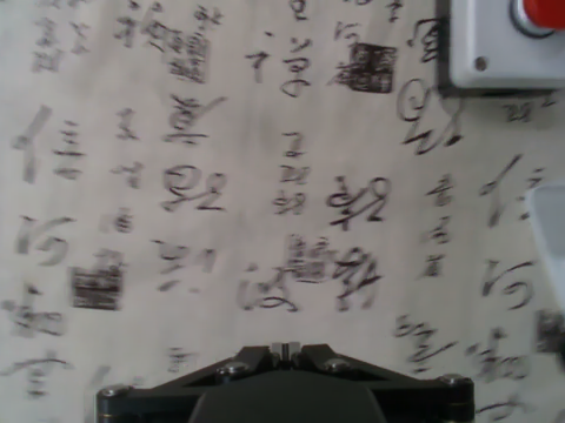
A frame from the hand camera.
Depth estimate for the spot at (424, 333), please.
33.4 cm
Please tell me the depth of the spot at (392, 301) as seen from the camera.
33.3 cm
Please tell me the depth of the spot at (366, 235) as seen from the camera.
33.0 cm
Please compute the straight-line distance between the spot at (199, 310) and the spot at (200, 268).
2.7 cm
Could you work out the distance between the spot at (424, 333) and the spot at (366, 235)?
7.2 cm
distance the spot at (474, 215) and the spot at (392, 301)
7.4 cm
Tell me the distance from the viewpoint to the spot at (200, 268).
33.2 cm
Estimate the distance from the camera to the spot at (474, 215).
33.0 cm
